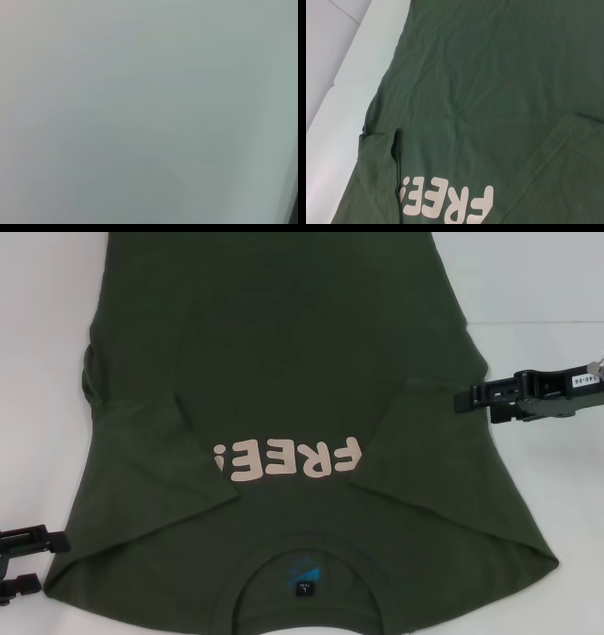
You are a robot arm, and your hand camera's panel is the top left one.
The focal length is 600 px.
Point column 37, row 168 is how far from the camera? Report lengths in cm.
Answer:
15.3
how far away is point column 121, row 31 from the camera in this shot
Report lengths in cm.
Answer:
18.4
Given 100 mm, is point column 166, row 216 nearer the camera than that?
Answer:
no
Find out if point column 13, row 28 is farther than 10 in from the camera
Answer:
no
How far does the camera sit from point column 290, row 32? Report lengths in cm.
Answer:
25.5
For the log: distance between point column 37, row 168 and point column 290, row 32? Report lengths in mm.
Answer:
143
